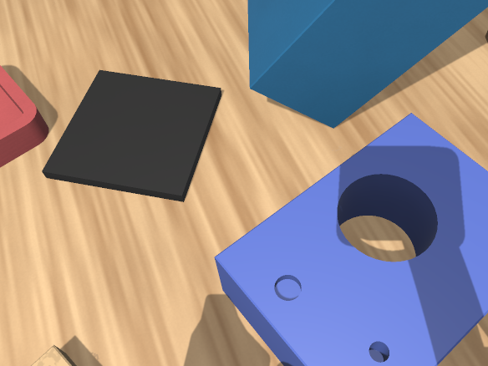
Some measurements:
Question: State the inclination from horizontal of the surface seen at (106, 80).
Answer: ~0 degrees.

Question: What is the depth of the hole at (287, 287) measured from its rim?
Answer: ~0.3cm.

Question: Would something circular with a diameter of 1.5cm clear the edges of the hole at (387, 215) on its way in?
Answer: Yes.

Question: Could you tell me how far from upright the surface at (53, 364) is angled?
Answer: ~90 degrees.

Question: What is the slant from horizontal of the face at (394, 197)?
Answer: ~90 degrees.

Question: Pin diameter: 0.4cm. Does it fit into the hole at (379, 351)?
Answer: Yes.

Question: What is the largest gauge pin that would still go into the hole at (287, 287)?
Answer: ~0.8cm.

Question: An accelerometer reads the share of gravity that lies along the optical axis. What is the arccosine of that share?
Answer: ~33 degrees.

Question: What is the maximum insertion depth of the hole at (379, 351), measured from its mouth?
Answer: ~0.9cm.

